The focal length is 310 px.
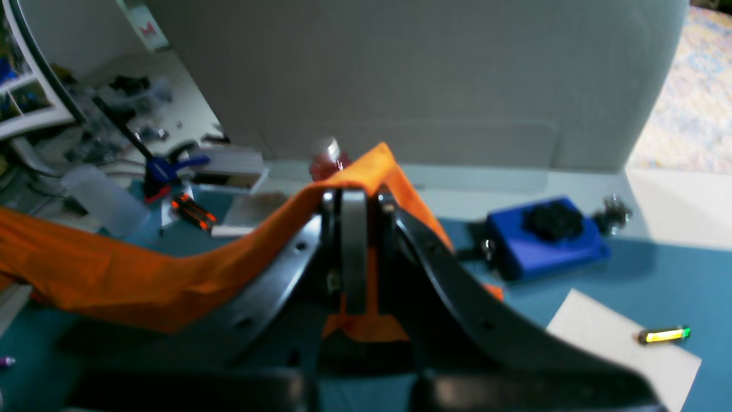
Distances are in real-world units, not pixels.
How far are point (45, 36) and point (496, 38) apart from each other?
165.0 cm

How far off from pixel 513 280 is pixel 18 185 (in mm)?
1189

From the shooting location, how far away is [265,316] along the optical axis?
6.0 centimetres

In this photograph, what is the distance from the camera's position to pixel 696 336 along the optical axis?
33.3 cm

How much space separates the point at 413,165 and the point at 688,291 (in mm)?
404

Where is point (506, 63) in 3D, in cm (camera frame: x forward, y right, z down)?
(39.8, 17.8, -18.2)

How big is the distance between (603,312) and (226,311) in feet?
1.450

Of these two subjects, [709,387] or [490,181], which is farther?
[490,181]

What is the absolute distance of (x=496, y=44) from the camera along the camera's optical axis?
0.384 meters

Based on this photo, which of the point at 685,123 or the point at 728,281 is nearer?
the point at 728,281

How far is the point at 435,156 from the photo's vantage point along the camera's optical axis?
0.549 m

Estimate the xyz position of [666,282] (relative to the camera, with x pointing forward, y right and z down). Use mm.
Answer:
(375, 363, 93)

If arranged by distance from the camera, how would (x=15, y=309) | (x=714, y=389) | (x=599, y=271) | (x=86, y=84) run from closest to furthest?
(x=714, y=389), (x=599, y=271), (x=15, y=309), (x=86, y=84)

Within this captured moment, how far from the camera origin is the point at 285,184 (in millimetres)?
621

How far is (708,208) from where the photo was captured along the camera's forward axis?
42.9 centimetres

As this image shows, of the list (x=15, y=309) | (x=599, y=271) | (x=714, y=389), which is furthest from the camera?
(x=15, y=309)

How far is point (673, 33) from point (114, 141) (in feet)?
3.653

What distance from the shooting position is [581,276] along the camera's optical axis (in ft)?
1.302

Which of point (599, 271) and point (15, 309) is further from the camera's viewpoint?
point (15, 309)

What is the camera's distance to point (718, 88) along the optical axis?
58.7 centimetres

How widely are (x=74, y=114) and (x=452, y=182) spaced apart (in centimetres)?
72.7

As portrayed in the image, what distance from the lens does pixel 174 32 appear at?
18.92 inches

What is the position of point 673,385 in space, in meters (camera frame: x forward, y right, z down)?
(0.308, 0.308, 0.180)
